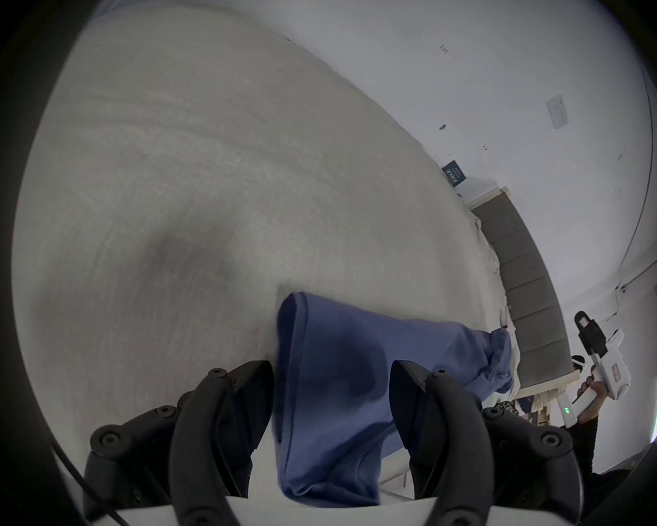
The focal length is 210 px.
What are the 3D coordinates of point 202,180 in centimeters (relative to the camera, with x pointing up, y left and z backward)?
(5.6, 8.4, -11.9)

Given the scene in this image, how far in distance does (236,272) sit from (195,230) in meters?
0.035

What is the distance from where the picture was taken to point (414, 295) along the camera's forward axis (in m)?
0.238

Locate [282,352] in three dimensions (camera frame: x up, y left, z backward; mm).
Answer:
(-50, 26, -111)

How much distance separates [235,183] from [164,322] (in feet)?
0.337

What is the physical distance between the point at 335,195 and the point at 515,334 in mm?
1045

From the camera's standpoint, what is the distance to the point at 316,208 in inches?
7.10

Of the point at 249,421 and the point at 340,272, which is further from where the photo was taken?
the point at 340,272

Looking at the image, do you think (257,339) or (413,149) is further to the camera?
(413,149)

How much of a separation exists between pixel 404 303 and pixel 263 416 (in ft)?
0.576

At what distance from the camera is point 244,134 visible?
15.9 cm

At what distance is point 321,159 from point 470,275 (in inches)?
20.05

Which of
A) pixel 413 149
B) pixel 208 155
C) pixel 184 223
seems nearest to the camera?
pixel 184 223

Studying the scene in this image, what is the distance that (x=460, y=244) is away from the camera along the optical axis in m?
0.518

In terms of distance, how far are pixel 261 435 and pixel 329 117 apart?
0.379m

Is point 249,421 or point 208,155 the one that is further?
point 208,155

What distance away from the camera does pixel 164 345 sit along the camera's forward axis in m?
0.075

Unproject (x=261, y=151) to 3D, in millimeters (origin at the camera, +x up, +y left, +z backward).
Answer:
(98, 59, -164)

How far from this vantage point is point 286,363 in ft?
0.358

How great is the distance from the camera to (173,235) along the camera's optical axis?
9.6 centimetres

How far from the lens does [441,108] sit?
0.786 metres

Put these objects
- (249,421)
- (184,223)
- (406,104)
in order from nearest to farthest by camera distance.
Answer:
(249,421) < (184,223) < (406,104)

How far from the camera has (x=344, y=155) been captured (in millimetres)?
258
